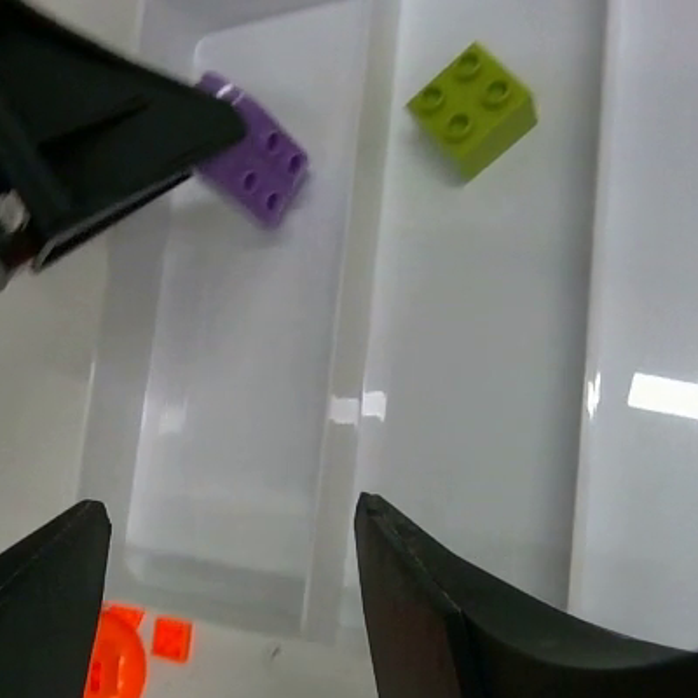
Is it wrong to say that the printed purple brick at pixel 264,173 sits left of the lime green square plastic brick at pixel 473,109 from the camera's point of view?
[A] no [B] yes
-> [A] no
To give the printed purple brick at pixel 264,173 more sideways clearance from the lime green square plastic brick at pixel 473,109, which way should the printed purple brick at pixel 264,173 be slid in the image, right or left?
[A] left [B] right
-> [A] left
